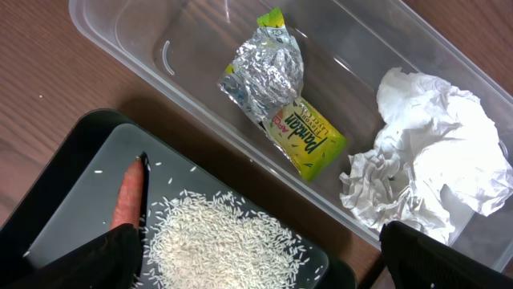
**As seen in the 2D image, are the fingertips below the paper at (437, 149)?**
Yes.

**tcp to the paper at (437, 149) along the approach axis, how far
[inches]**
4 inches.

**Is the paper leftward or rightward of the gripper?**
Right.

